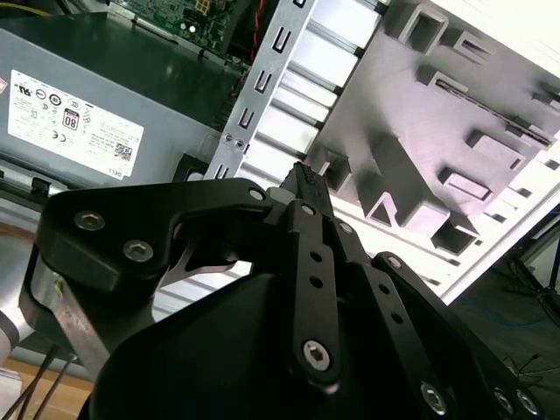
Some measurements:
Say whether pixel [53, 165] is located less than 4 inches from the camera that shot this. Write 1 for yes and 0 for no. 0
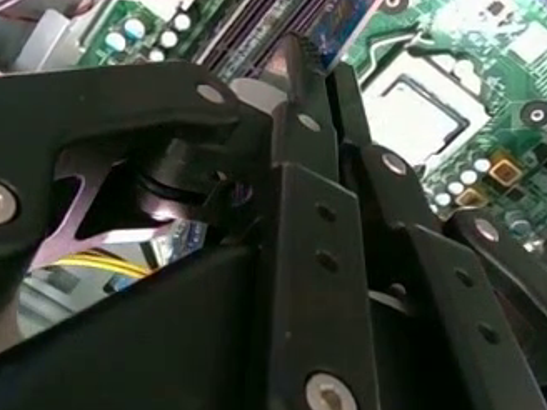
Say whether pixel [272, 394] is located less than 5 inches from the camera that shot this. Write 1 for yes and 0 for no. 1
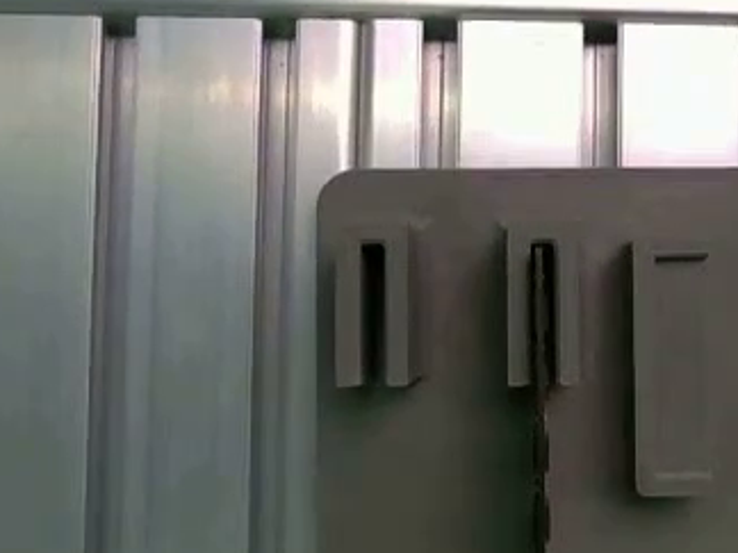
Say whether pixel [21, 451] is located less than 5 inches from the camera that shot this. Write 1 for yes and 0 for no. 0
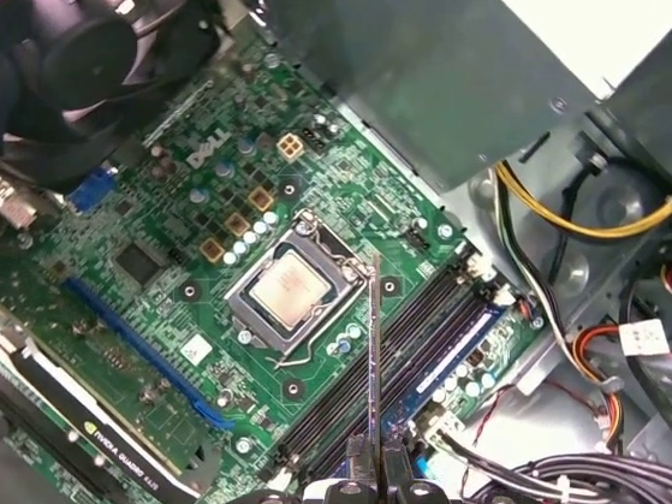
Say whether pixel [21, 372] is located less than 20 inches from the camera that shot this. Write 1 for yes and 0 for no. 1
